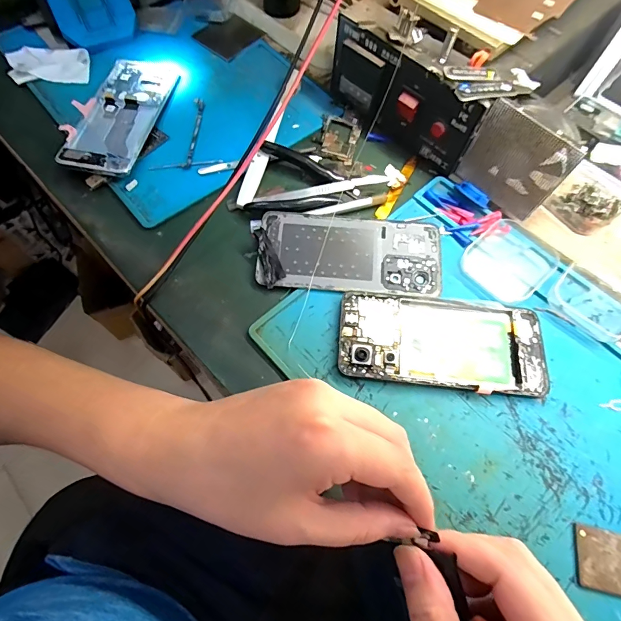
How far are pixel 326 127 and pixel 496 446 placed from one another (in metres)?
0.34

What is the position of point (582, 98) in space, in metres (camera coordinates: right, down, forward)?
(0.295, -0.231, 0.443)

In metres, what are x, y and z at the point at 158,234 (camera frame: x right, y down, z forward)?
(-0.140, -0.070, 0.352)

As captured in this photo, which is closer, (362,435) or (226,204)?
(362,435)

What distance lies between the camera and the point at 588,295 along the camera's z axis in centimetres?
34.1

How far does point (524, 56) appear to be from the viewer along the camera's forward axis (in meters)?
0.34

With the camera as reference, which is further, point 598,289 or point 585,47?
point 585,47

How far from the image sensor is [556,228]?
382 millimetres

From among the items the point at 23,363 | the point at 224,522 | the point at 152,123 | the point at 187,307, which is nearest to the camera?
the point at 224,522

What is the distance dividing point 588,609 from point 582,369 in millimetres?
162

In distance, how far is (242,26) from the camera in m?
0.48

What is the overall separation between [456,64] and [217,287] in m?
0.27

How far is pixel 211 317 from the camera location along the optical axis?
0.32 m

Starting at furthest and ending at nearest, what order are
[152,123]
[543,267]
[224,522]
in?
[152,123] → [543,267] → [224,522]

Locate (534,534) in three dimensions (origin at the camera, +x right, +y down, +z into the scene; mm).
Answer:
(149, 150, 263)

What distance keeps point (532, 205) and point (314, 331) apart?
0.741 ft

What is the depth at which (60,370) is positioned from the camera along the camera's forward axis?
0.723ft

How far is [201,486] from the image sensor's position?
0.17 metres

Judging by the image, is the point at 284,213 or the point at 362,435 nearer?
the point at 362,435

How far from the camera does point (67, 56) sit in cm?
42.5

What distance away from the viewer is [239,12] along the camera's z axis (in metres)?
0.47

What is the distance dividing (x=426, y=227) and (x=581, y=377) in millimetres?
172

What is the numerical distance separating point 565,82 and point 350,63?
0.26 m
